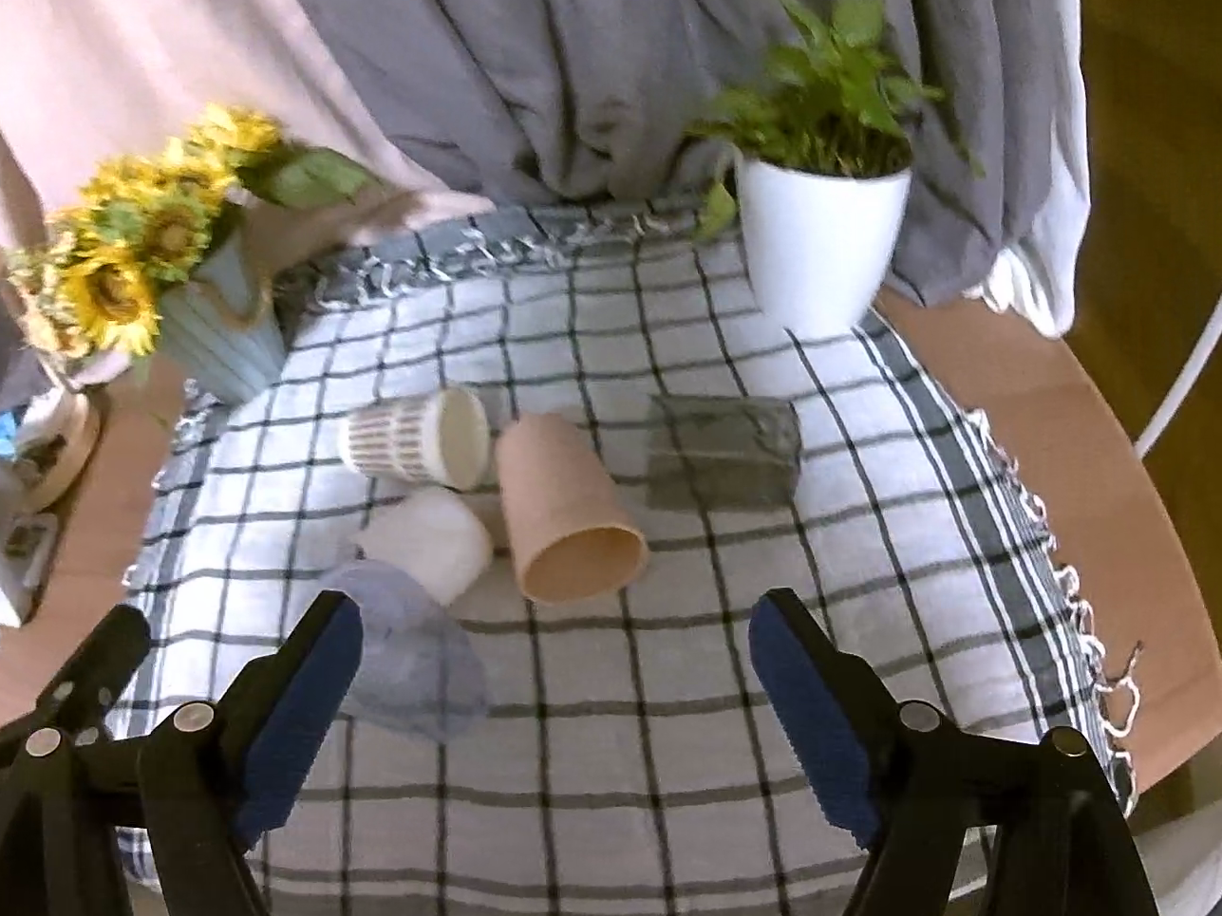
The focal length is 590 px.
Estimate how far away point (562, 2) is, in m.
0.403
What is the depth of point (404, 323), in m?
0.558
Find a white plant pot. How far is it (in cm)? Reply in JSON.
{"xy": [817, 235], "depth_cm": 36.7}
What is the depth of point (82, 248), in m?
0.321
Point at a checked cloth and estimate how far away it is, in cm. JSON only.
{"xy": [628, 810], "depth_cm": 25.8}
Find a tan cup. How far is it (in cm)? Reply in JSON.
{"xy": [564, 532], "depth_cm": 29.3}
